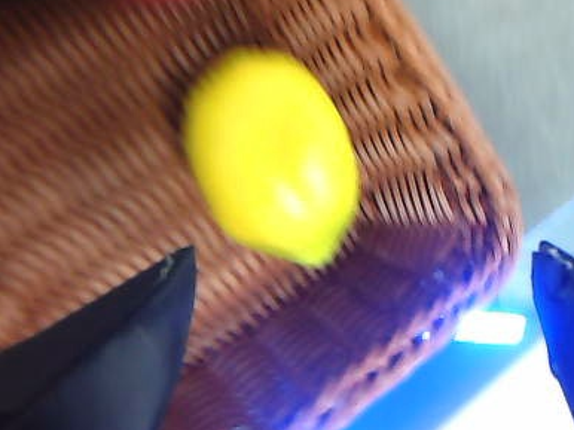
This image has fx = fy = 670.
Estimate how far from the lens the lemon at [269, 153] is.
Depth: 22.4 cm.
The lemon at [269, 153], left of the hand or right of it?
left
